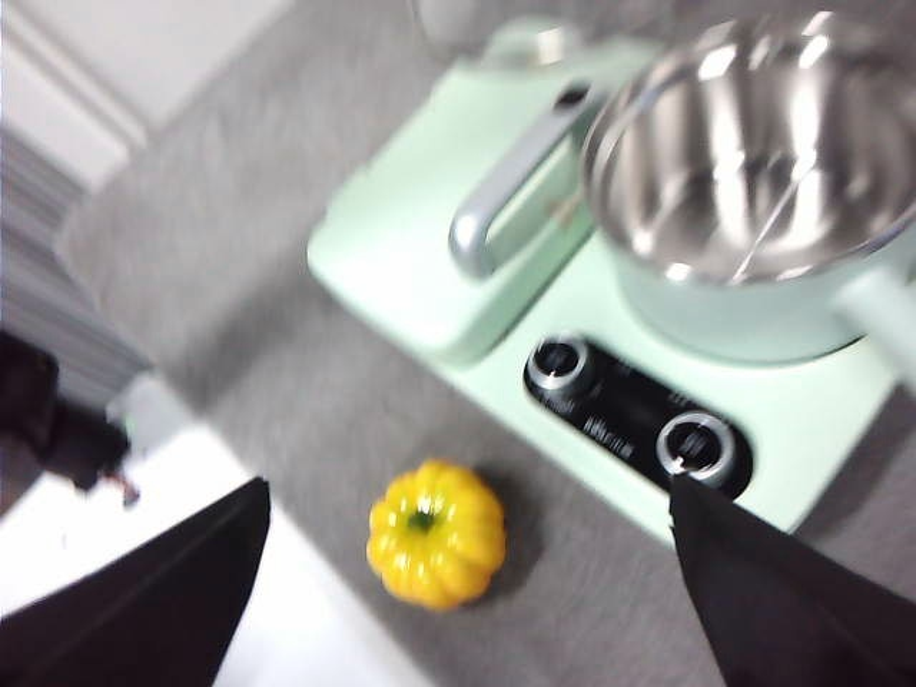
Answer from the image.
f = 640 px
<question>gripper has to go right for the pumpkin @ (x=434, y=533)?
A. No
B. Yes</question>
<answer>A</answer>
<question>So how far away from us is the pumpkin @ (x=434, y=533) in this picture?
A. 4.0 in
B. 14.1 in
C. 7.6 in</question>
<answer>B</answer>
